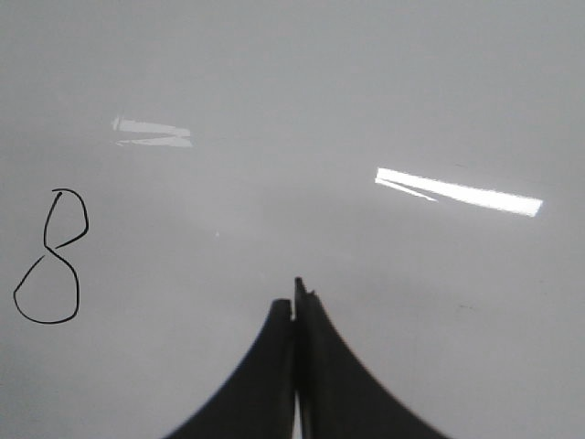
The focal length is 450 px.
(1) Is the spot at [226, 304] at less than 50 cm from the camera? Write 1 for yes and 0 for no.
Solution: 1
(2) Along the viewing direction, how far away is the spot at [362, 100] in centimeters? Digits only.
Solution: 34.5
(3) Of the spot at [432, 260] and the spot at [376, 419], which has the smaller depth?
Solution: spot at [376, 419]
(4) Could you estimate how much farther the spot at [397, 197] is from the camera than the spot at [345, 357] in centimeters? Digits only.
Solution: 25.2
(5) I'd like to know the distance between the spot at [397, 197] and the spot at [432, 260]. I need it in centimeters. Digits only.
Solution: 5.2
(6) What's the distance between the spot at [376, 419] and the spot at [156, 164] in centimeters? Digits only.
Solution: 35.7
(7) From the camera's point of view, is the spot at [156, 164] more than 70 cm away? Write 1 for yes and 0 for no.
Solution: 0
